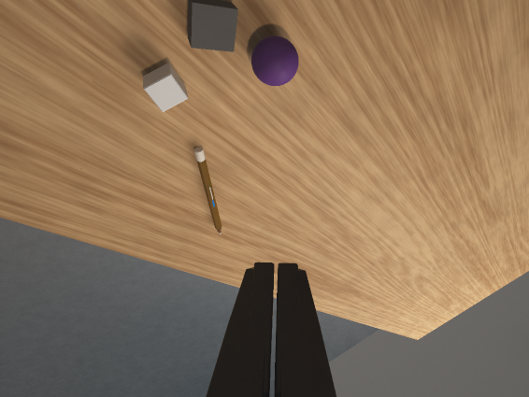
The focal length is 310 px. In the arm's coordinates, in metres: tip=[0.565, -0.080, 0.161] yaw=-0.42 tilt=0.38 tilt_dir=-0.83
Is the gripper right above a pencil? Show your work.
Pencil: at (207, 187)
Going straight down, the gripper lands at: (186, 33)
Gap right in the image ~ -0.005 m (as if seen from straight overhead; perspective puts the point's pixel right of the landing spot)
Gap up in the image ~ -0.169 m
Image right, in the arm's axes = (cos(yaw), sin(yaw)) = (cos(-0.42), sin(-0.42)) = (0.913, -0.408)
Image up, in the arm's axes = (-sin(yaw), cos(yaw)) = (0.408, 0.913)
Move = gap right * image right + gap up * image up = -0.005 * (0.913, -0.408) + (-0.169) * (0.408, 0.913) = (-0.074, -0.152) m
New position = tip + move = (0.565, -0.080) + (-0.074, -0.152) = (0.491, -0.232) m
Distance to move = sqrt((-0.074)**2 + (-0.152)**2) = 0.169 m
Lined up (within 0.02 m)? 0.169 >= 0.02, so no
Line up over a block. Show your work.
Block: at (211, 23)
Going straight down, the gripper lands at: (186, 33)
Gap right in the image ~ 0.018 m
Gap up in the image ~ 0.014 m
Image right, in the arm's axes = (cos(yaw), sin(yaw)) = (cos(-0.42), sin(-0.42)) = (0.913, -0.408)
Image up, in the arm's axes = (-sin(yaw), cos(yaw)) = (0.408, 0.913)
Move = gap right * image right + gap up * image up = 0.018 * (0.913, -0.408) + 0.014 * (0.408, 0.913) = (0.022, 0.005) m
New position = tip + move = (0.565, -0.080) + (0.022, 0.005) = (0.587, -0.075) m
Distance to move = sqrt(0.022**2 + 0.005**2) = 0.023 m
Lined up already (within 0.02 m)? 0.023 >= 0.02, so no
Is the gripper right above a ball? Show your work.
Ball: at (275, 61)
Going straight down, the gripper lands at: (186, 33)
Gap right in the image ~ 0.066 m
Gap up in the image ~ -0.015 m
Image right, in the arm's axes = (cos(yaw), sin(yaw)) = (cos(-0.42), sin(-0.42)) = (0.913, -0.408)
Image up, in the arm's axes = (-sin(yaw), cos(yaw)) = (0.408, 0.913)
Move = gap right * image right + gap up * image up = 0.066 * (0.913, -0.408) + (-0.015) * (0.408, 0.913) = (0.054, -0.041) m
New position = tip + move = (0.565, -0.080) + (0.054, -0.041) = (0.619, -0.121) m
Distance to move = sqrt(0.054**2 + (-0.041)**2) = 0.068 m
Lined up (within 0.02 m)? 0.068 >= 0.02, so no
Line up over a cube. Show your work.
Cube: at (164, 87)
Going straight down, the gripper lands at: (186, 33)
Gap right in the image ~ -0.026 m
Gap up in the image ~ -0.033 m
Image right, in the arm's axes = (cos(yaw), sin(yaw)) = (cos(-0.42), sin(-0.42)) = (0.913, -0.408)
Image up, in the arm's axes = (-sin(yaw), cos(yaw)) = (0.408, 0.913)
Move = gap right * image right + gap up * image up = -0.026 * (0.913, -0.408) + (-0.033) * (0.408, 0.913) = (-0.037, -0.020) m
New position = tip + move = (0.565, -0.080) + (-0.037, -0.020) = (0.528, -0.100) m
Distance to move = sqrt((-0.037)**2 + (-0.020)**2) = 0.042 m
Lined up already (within 0.02 m)? 0.042 >= 0.02, so no
